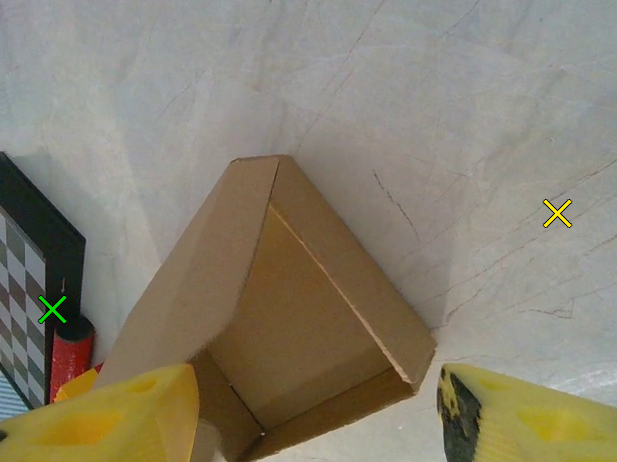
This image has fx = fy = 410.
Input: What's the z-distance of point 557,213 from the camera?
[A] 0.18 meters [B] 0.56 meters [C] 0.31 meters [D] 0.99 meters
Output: [A] 0.18 meters
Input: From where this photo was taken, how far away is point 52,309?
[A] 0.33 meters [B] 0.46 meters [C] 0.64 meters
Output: [B] 0.46 meters
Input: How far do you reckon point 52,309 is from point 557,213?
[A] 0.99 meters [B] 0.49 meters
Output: [B] 0.49 meters
